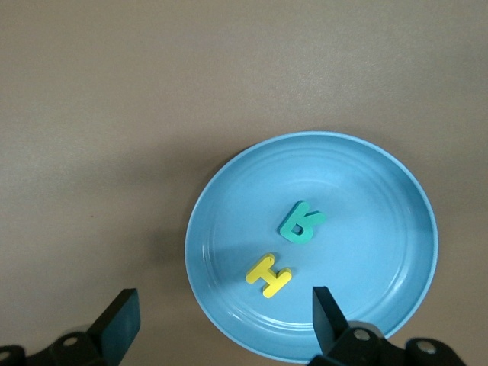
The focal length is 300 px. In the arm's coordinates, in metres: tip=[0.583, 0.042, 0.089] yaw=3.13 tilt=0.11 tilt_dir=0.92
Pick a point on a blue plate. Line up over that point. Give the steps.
Blue plate: pixel (371, 252)
Spot straight below the gripper: (238, 233)
Error right in the picture: about 0.112 m
Error up in the picture: about -0.016 m
Picture right, in the arm's axes = (cos(yaw), sin(yaw)) = (cos(3.13), sin(3.13)) = (-1.000, 0.012)
Picture up, in the arm's axes = (-sin(yaw), cos(yaw)) = (-0.012, -1.000)
Move = error right * picture right + error up * picture up = 0.112 * (-1.000, 0.012) + (-0.016) * (-0.012, -1.000) = (-0.112, 0.017) m
New position = tip + move = (0.583, 0.042) + (-0.112, 0.017) = (0.471, 0.059) m
Distance to move = sqrt((-0.112)^2 + 0.017^2) = 0.113 m
Lined up to begin with (within 0.02 m)? 0.113 >= 0.02, so no
